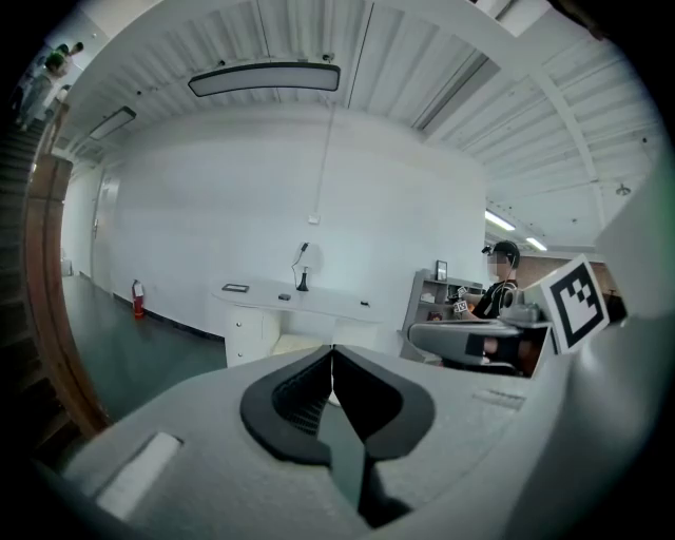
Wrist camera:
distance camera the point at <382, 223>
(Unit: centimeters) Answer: 136.0 cm
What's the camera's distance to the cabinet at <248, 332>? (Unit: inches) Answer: 33.7 in
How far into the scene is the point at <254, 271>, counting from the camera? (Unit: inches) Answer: 52.2 in
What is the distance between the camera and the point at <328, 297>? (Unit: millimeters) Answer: 1124 mm
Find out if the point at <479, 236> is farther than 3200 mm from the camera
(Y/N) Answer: N
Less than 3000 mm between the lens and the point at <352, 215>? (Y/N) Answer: Y
